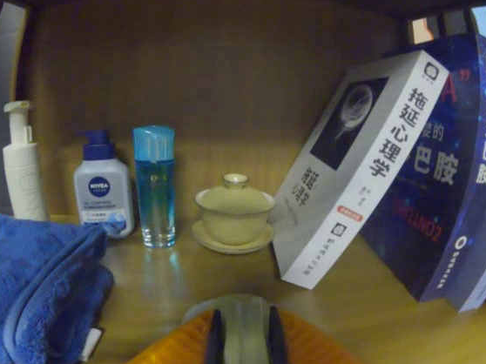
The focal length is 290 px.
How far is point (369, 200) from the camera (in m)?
0.203
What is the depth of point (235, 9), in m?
0.276
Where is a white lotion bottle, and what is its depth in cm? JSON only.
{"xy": [104, 189], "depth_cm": 27.7}
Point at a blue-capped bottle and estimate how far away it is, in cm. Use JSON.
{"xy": [154, 183], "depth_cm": 26.9}
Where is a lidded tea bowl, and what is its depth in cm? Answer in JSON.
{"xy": [234, 215], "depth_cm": 25.9}
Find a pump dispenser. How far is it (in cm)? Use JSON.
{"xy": [23, 163], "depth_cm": 23.7}
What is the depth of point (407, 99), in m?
0.173
